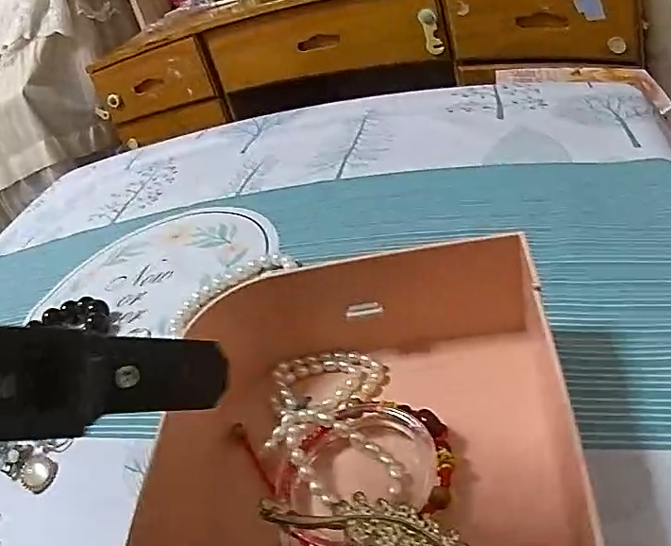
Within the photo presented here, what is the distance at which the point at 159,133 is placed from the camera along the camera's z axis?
4.449ft

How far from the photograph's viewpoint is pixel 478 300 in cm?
23.1

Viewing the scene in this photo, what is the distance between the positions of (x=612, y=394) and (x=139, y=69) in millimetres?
1321

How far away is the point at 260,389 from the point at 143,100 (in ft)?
4.10

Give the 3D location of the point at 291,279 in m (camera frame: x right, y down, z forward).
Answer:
(-0.018, 0.002, 0.233)

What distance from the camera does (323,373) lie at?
248 millimetres

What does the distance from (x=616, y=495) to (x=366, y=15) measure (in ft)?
3.46

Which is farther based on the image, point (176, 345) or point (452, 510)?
point (452, 510)

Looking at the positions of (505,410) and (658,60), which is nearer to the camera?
(505,410)

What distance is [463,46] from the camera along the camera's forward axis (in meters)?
1.02

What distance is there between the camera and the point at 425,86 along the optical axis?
1099 millimetres

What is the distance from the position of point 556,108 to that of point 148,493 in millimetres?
430

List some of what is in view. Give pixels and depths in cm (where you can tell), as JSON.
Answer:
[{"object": "gold leaf brooch", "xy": [388, 531], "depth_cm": 15.9}, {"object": "open pink box", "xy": [572, 465]}]

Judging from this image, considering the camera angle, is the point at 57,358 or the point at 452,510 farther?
the point at 452,510

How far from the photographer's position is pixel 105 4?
141.3 centimetres

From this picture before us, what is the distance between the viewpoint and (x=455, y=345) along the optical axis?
23.9 centimetres

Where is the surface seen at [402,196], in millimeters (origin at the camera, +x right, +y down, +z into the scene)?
(42, -50, 373)

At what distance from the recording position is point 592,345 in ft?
0.74
